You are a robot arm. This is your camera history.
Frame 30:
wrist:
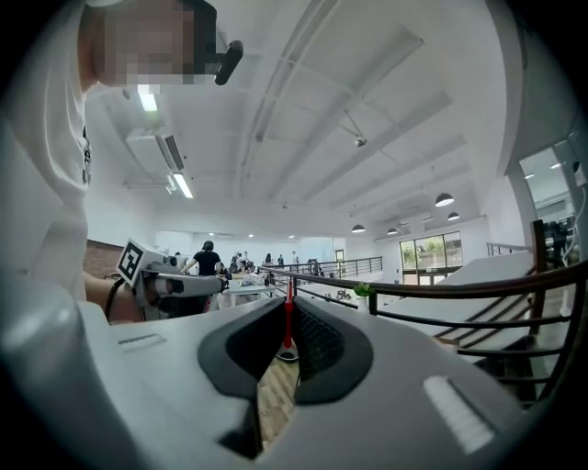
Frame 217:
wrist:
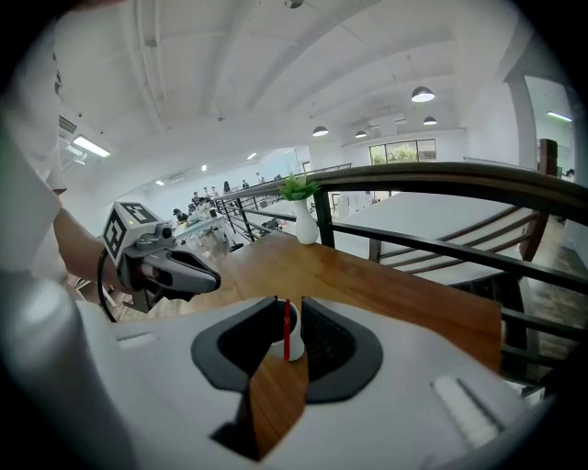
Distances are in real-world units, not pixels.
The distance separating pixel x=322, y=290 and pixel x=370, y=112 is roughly 26 feet.
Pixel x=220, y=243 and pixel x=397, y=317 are 12 feet apart.
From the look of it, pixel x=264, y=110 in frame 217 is 13 feet from the camera.
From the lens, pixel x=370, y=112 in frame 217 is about 15 feet away.
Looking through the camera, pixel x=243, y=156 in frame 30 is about 9 feet away.
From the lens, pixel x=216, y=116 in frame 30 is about 6 feet away.
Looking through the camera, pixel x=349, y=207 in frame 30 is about 20 feet away.
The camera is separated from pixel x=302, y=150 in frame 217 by 19 feet.
